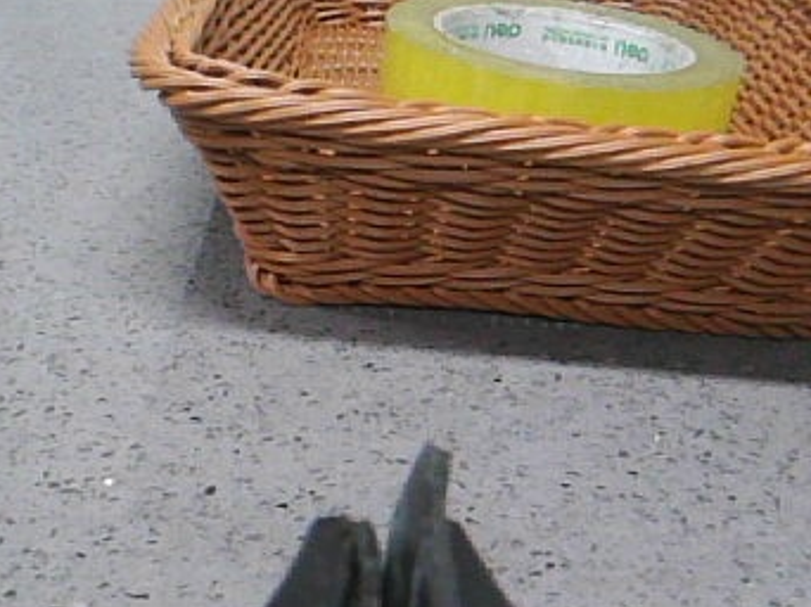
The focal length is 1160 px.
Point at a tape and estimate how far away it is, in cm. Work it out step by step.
Position in the image: (551, 77)
Edge pixels: (384, 39), (740, 78)
Span in pixels = sqrt((740 - 384)**2 + (78 - 39)**2) = 358 px
Physical span ~ 10.5 cm
Distance from the camera = focal length * physical span / span in pixels = 1160 * 10.5 / 358 = 34.0 cm
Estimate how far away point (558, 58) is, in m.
0.40
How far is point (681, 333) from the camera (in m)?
0.34
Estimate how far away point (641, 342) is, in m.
0.33
